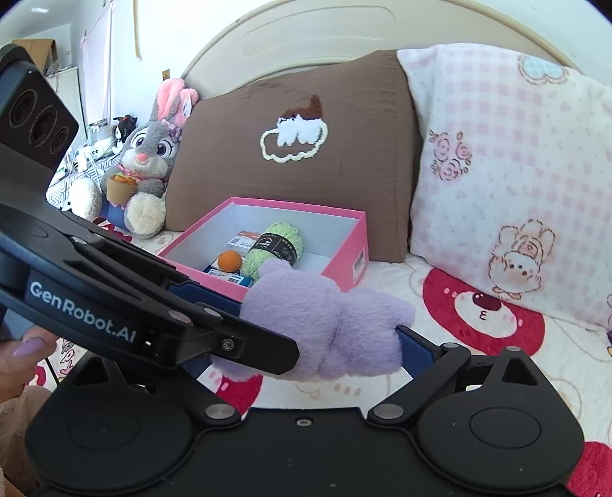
At what distance from the camera does the spot at 357,96 appear? Tell me briefly. -> The distance from the camera to the spot at 357,96 is 39.2 cm.
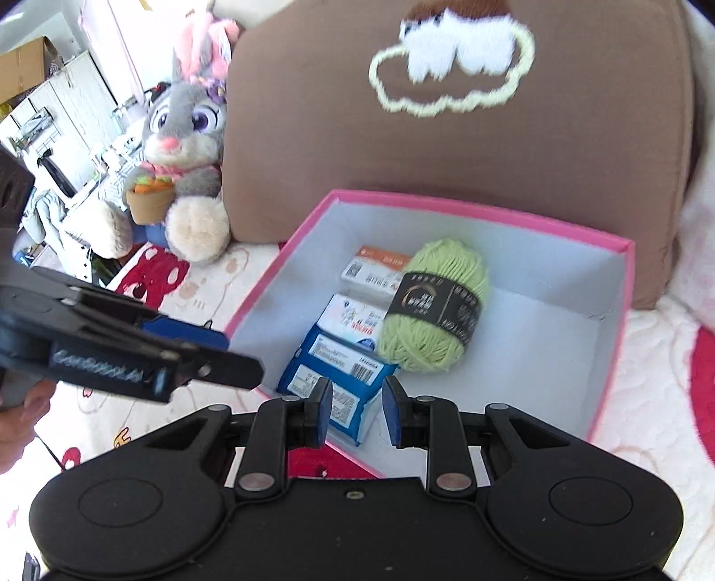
At what distance from the camera does the spot at 376,557 appear? Tell me briefly. -> The distance from the camera to the spot at 376,557 is 3.7 cm.
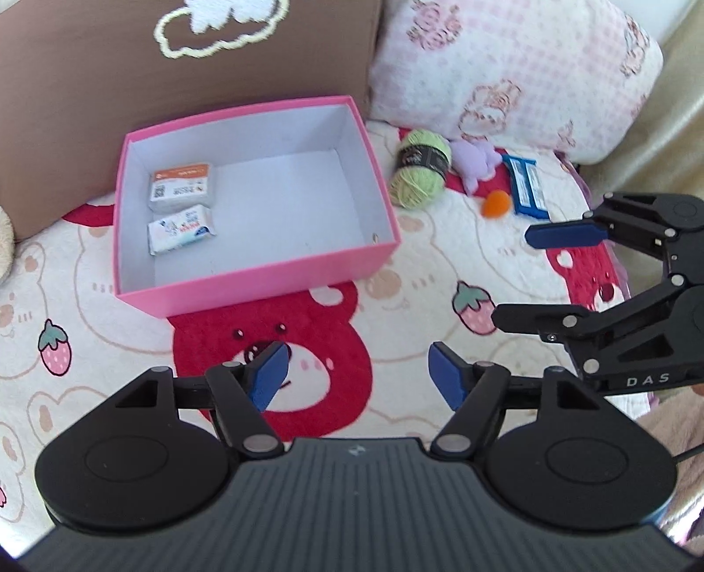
At what distance from the camera does the spot at 360,91 appear? Tell me briefly. -> The distance from the camera to the spot at 360,91 is 40.7 cm.
